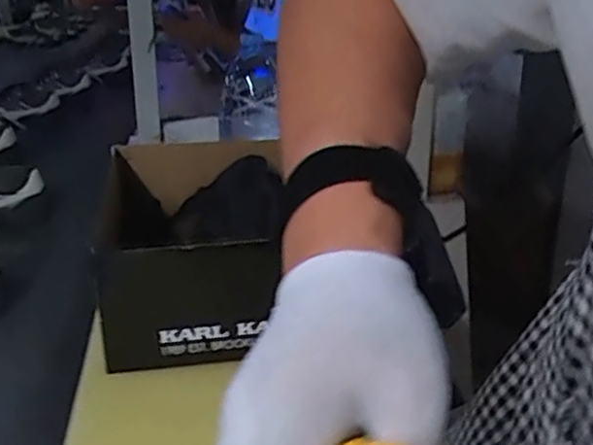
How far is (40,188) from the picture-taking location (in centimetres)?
113.1

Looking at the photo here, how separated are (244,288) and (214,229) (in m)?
0.23

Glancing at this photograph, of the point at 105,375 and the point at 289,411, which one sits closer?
the point at 289,411

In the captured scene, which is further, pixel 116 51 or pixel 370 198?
pixel 116 51

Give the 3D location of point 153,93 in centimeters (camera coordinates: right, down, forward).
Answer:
(-25.1, -22.7, 119.2)

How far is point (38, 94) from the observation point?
5.922 ft

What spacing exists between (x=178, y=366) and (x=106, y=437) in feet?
0.34

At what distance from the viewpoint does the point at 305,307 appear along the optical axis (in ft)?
0.89

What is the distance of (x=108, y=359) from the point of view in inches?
23.90

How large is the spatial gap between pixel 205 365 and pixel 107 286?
0.385ft

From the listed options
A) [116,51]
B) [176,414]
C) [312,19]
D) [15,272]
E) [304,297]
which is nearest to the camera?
[304,297]

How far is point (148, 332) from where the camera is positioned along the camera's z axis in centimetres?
60.3

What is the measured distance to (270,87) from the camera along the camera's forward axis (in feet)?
3.17

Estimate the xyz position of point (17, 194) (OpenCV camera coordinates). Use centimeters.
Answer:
(-46.2, -4.6, 112.2)

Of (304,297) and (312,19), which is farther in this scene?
(312,19)

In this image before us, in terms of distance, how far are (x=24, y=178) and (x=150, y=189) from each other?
0.36 m

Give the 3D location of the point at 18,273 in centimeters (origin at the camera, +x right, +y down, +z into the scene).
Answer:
(-39.7, 7.3, 96.7)

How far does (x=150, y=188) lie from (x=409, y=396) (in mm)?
676

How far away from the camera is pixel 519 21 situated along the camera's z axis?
1.009 ft

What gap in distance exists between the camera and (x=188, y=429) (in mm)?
545

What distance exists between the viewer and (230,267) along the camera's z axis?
1.939ft

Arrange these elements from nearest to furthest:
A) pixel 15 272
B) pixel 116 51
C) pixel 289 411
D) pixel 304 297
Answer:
pixel 289 411 → pixel 304 297 → pixel 15 272 → pixel 116 51

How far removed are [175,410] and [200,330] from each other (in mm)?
75
